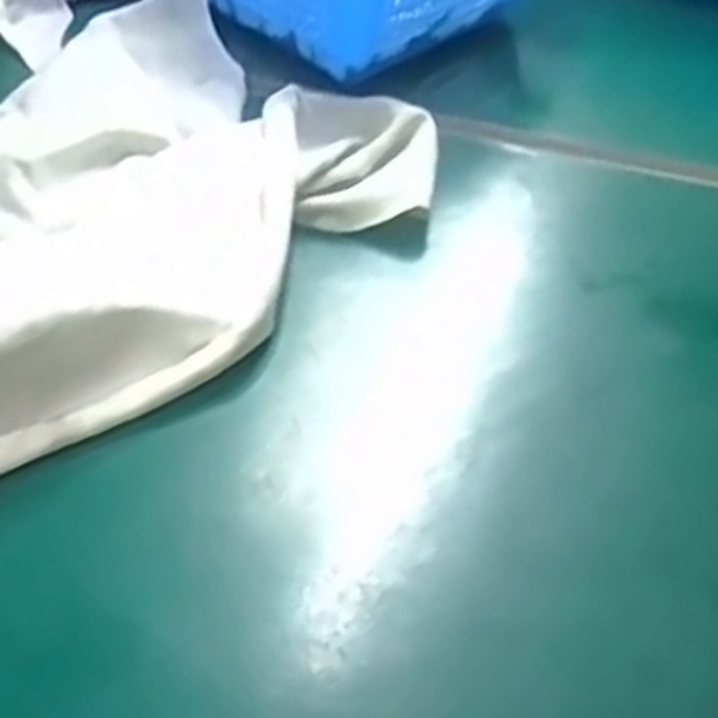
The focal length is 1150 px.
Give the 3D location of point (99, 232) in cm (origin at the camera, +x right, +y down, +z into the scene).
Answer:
(-13.2, -6.4, 58.1)

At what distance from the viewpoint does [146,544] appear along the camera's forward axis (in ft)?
1.610

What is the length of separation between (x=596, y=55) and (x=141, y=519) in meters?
0.567

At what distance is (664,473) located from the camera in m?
0.506

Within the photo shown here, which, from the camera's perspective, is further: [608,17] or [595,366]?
[608,17]

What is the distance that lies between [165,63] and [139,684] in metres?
0.402

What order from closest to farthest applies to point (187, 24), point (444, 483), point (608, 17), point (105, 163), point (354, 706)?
point (354, 706) → point (444, 483) → point (105, 163) → point (187, 24) → point (608, 17)

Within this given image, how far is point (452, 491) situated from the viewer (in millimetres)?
499

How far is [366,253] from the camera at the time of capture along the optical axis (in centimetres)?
61.9

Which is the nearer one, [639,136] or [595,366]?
[595,366]

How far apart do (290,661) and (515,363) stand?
7.09 inches

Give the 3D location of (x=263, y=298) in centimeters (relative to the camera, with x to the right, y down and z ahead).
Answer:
(-4.6, -2.9, 55.0)

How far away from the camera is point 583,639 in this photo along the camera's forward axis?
1.494 feet

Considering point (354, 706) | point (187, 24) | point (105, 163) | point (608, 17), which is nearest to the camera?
point (354, 706)

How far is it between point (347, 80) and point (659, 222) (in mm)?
212

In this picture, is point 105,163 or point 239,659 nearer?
point 239,659

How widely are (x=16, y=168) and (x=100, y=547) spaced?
21.5 centimetres

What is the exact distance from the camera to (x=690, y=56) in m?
0.865

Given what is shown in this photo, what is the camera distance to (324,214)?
0.619 m

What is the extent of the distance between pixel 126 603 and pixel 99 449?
0.266ft

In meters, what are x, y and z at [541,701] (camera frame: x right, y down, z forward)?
(0.069, 0.129, 0.438)

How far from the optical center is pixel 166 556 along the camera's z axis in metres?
0.486

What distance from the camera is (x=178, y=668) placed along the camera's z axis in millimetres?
444
